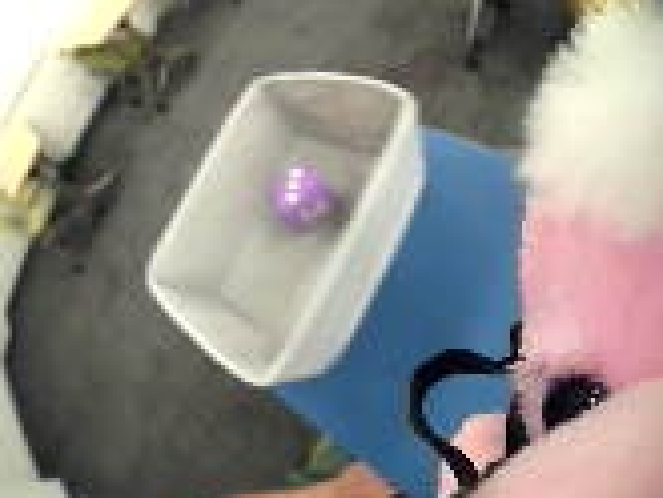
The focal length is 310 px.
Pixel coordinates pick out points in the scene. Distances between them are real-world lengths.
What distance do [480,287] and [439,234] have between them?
91 millimetres

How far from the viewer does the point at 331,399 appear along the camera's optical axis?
42.5 cm

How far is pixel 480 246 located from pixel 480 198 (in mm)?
72

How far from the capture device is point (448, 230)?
0.460 metres

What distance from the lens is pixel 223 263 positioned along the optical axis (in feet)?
1.418

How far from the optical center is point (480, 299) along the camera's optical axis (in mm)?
430

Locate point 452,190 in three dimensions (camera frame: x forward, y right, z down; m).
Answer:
(0.476, 0.184, -0.081)

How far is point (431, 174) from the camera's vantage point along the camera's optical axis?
49.0cm

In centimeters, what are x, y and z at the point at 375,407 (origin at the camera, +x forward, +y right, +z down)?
(41.4, 7.0, 21.1)

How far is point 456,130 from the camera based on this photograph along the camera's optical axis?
1220mm

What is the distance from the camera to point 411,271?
17.98 inches

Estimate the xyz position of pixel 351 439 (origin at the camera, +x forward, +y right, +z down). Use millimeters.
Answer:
(406, 43, 257)

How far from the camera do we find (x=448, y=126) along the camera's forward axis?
4.032 ft

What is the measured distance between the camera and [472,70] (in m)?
1.261
